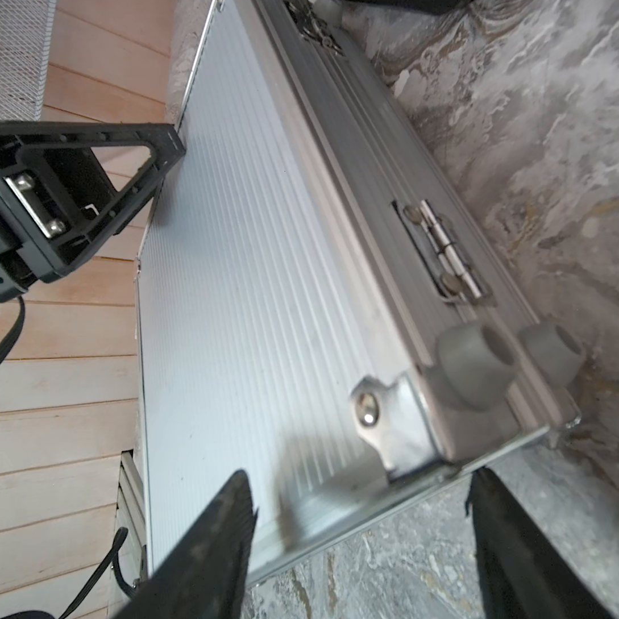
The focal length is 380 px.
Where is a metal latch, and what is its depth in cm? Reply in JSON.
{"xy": [460, 285], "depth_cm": 10.1}
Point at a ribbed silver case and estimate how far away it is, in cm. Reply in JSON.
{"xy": [293, 304], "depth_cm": 10.9}
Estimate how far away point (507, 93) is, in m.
0.13
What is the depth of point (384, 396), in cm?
7.6
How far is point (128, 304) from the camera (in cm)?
53.0
